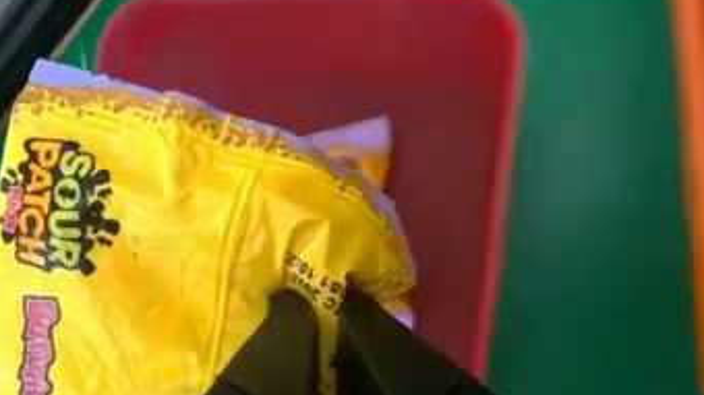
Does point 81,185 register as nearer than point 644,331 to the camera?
Yes

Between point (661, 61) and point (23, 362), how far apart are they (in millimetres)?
207

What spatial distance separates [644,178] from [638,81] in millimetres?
31

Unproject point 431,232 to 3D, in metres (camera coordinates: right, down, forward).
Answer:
(0.026, 0.012, 0.235)

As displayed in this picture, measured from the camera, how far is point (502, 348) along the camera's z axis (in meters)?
0.232

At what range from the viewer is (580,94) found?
234 millimetres

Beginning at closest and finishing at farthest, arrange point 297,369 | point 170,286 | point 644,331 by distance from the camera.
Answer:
point 297,369
point 170,286
point 644,331

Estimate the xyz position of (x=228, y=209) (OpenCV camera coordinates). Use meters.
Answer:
(-0.020, 0.002, 0.104)

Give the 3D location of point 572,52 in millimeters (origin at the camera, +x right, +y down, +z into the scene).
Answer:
(70, -47, 236)

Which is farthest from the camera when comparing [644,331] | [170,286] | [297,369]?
[644,331]

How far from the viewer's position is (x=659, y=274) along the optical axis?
0.730 ft

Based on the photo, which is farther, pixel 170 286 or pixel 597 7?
pixel 597 7

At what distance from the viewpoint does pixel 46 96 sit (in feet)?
0.358

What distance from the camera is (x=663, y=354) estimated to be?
220 millimetres

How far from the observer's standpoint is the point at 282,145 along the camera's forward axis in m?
0.108

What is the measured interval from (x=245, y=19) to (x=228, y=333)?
0.129 metres

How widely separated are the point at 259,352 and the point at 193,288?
0.026 meters

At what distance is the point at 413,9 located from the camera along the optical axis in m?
0.191

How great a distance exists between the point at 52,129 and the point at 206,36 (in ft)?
0.378

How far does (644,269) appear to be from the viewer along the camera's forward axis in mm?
224

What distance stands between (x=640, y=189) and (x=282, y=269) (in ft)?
0.520

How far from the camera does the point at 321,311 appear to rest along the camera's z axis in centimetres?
10.0

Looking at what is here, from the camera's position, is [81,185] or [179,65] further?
[179,65]
